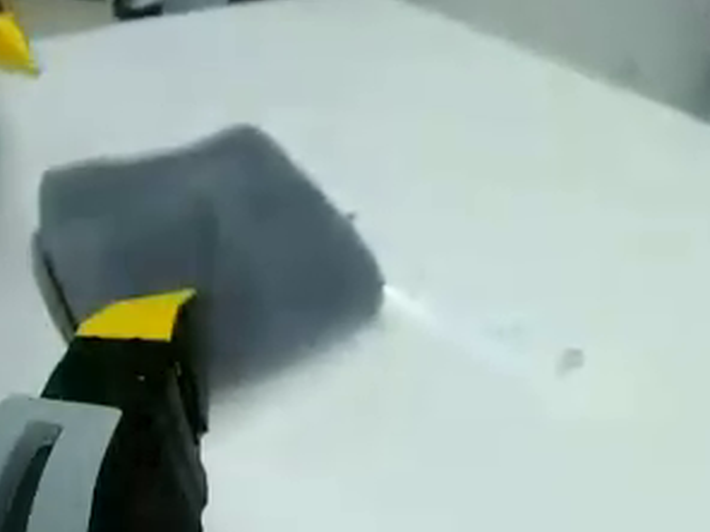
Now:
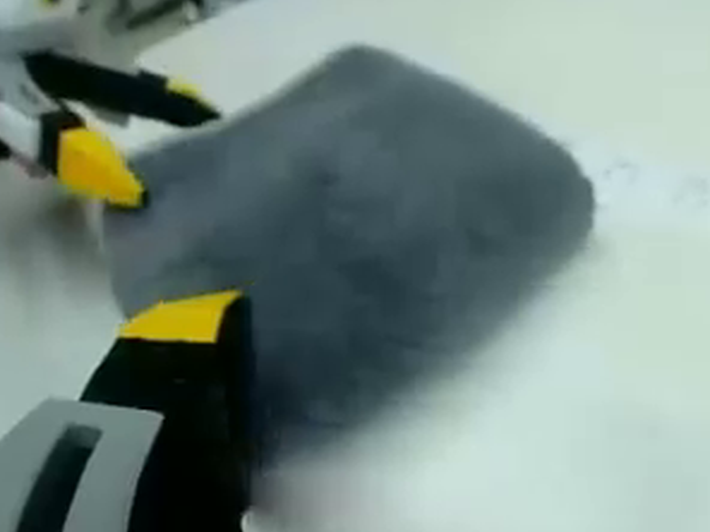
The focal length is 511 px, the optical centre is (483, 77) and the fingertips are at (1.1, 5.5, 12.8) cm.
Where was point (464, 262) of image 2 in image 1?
[282, 314]
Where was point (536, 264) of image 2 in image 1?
[324, 329]
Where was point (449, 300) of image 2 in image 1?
[261, 337]
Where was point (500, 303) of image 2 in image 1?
[294, 349]
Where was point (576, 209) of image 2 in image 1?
[367, 300]
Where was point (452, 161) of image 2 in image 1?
[291, 241]
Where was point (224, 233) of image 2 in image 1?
[128, 255]
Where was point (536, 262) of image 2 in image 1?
[325, 327]
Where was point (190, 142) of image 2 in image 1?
[108, 168]
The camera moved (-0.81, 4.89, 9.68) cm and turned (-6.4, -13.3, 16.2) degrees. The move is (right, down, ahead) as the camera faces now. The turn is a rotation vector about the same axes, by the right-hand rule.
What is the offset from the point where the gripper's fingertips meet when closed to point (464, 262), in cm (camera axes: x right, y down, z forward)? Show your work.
Match in image 1: (282, 314)
Lens distortion: too large to triangulate
Depth ≈ 19.2 cm
Right of the camera ≈ -0.8 cm
Down from the camera ≈ 7.3 cm
Offset = (right, down, depth) - fingertips = (-0.8, 7.3, 19.2) - (1.1, 5.5, 12.8) = (-1.9, 1.8, 6.4) cm
Between the fingers? no
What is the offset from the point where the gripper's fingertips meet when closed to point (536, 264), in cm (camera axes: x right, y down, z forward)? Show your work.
Match in image 1: (324, 329)
Lens distortion: too large to triangulate
Depth ≈ 20.8 cm
Right of the camera ≈ 2.3 cm
Down from the camera ≈ 8.1 cm
Offset = (right, down, depth) - fingertips = (2.3, 8.1, 20.8) - (1.1, 5.5, 12.8) = (1.2, 2.6, 8.0) cm
Between the fingers? no
